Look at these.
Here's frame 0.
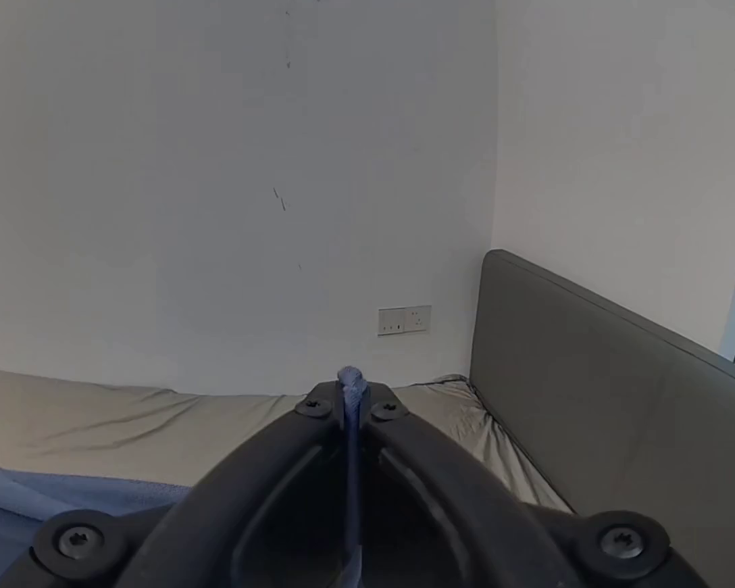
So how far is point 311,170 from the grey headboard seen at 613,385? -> approx. 95.0 centimeters
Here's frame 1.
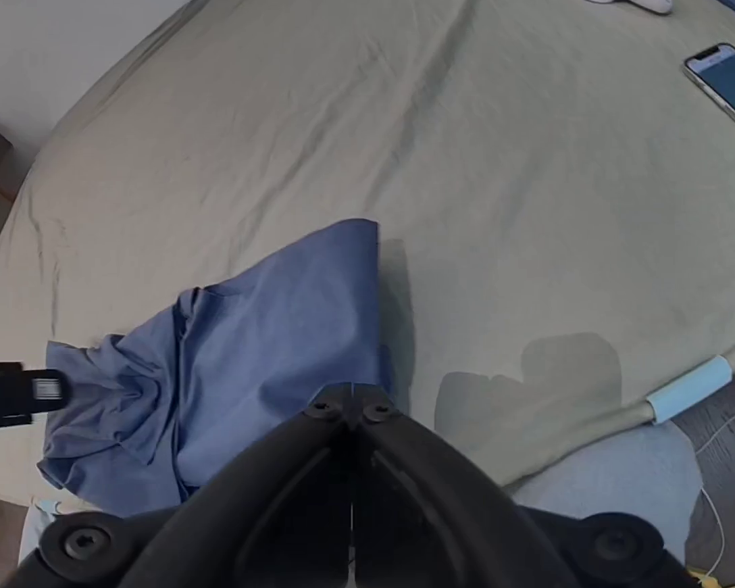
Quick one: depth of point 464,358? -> approx. 22.5 centimeters
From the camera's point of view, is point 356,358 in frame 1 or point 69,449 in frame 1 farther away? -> point 69,449 in frame 1
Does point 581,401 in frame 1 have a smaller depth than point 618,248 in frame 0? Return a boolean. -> true
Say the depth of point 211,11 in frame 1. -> approx. 83.4 centimeters
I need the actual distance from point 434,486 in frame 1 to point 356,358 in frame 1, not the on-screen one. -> approx. 14.9 centimeters
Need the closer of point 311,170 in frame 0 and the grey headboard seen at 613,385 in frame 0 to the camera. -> the grey headboard seen at 613,385 in frame 0
